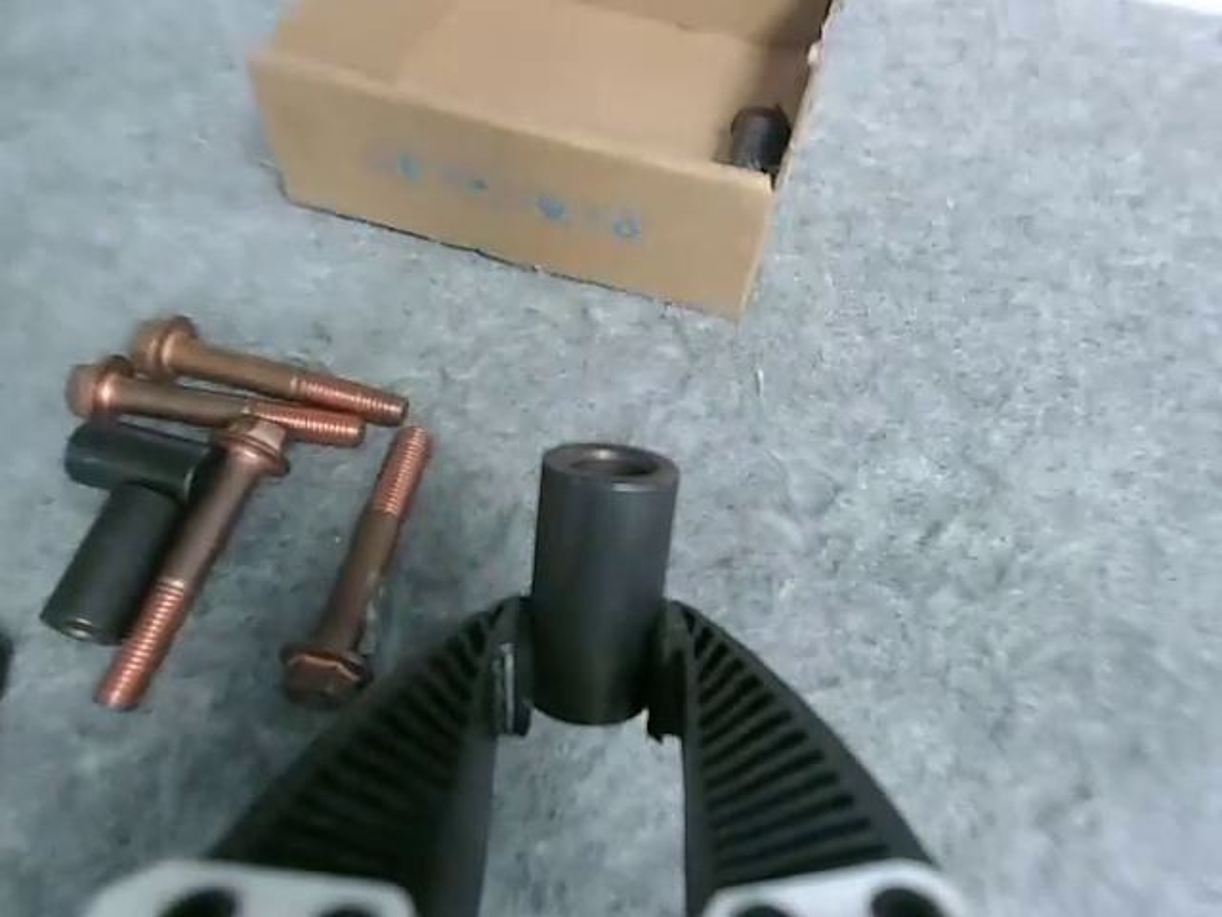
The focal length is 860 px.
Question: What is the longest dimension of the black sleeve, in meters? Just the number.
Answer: 0.039

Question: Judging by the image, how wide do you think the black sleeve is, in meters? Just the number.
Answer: 0.018

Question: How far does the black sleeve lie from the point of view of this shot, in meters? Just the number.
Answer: 0.112

